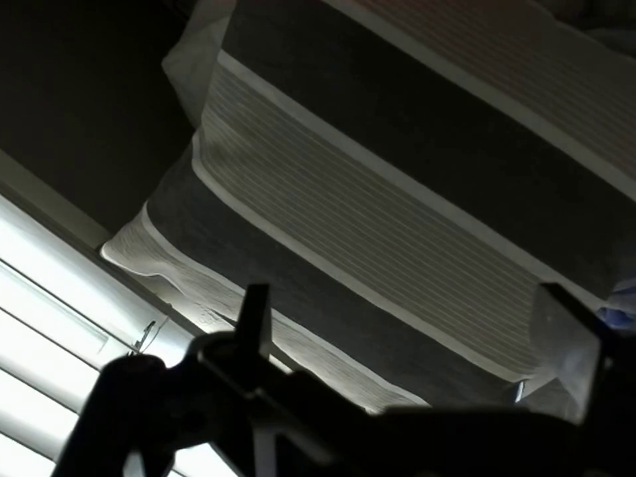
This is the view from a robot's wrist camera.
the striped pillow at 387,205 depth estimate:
34.2 cm
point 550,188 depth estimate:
30.9 cm
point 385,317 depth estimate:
39.5 cm
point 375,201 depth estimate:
34.3 cm
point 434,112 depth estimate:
30.5 cm
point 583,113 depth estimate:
29.2 cm
